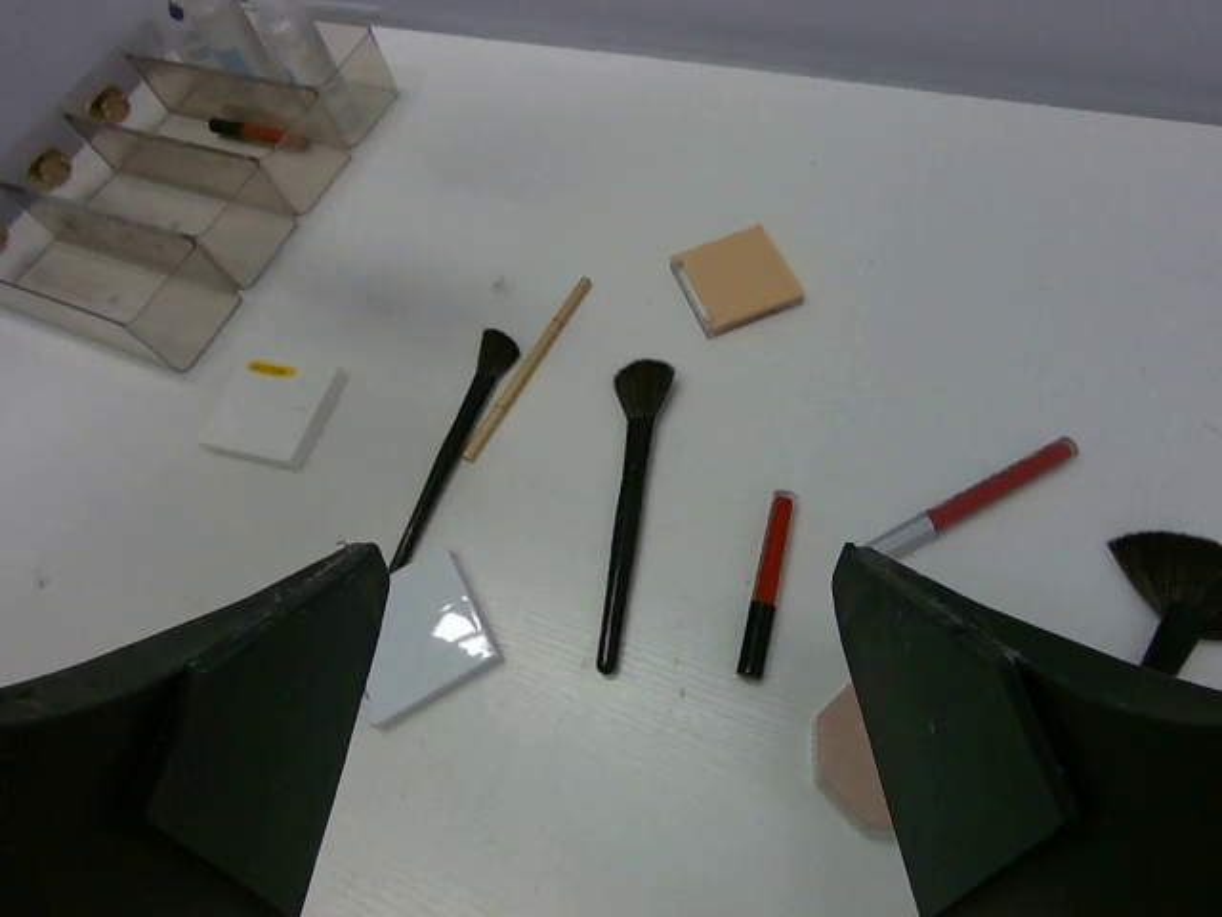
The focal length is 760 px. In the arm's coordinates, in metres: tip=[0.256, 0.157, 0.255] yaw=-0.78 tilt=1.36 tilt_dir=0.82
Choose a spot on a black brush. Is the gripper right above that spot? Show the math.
Black brush: at (642, 383)
Where the gripper would land: (696, 742)
Gap right in the picture ≈ -0.019 m
Gap up in the picture ≈ 0.205 m
Picture right, in the arm's axes = (cos(yaw), sin(yaw)) = (cos(-0.78), sin(-0.78)) = (0.711, -0.703)
Picture up, in the arm's axes = (-sin(yaw), cos(yaw)) = (0.703, 0.711)
Move = gap right × picture right + gap up × picture up = -0.019 × (0.711, -0.703) + 0.205 × (0.703, 0.711) = (0.131, 0.159) m
Target = tip + move = (0.256, 0.157) + (0.131, 0.159) = (0.387, 0.316) m
Length of the move = √(0.131² + 0.159²) = 0.206 m
Lined up (within 0.02 m)? 0.206 ≥ 0.02, so no
